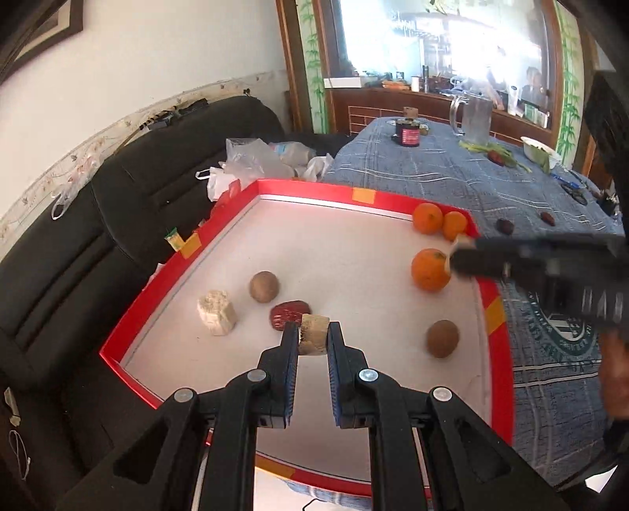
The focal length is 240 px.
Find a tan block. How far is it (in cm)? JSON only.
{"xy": [313, 340], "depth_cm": 11.3}
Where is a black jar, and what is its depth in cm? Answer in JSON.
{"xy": [407, 133], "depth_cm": 44.4}
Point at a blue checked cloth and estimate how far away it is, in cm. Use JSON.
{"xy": [452, 177], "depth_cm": 34.3}
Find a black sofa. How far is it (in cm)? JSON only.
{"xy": [157, 188], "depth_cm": 75.3}
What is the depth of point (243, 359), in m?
0.146
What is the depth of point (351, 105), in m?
1.090
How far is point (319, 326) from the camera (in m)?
0.116
